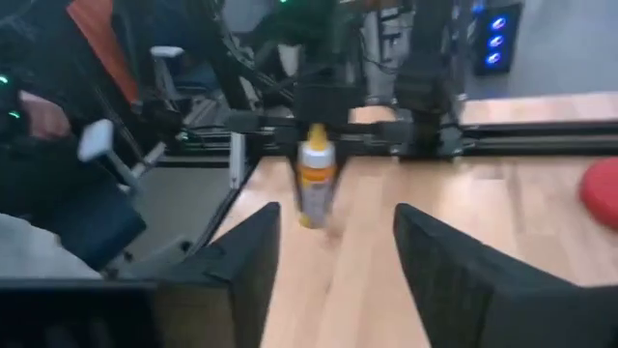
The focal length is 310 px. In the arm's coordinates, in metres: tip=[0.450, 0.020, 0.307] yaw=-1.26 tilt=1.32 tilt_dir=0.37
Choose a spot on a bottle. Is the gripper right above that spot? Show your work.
Bottle: at (316, 184)
Going straight down, the gripper lands: below the picture
Offset right in the picture ~ -0.027 m
Offset up in the picture ~ 0.169 m
Picture right, in the arm's axes = (cos(yaw), sin(yaw)) = (cos(-1.26), sin(-1.26)) = (0.306, -0.952)
Picture up, in the arm's axes = (-sin(yaw), cos(yaw)) = (0.952, 0.306)
Move = offset right * picture right + offset up * picture up = -0.027 * (0.306, -0.952) + 0.169 * (0.952, 0.306) = (0.153, 0.077) m
New position = tip + move = (0.450, 0.020) + (0.153, 0.077) = (0.603, 0.097) m
Length of the move = sqrt(0.153**2 + 0.077**2) = 0.171 m
Lined up (within 0.02 m)? 0.171 >= 0.02, so no
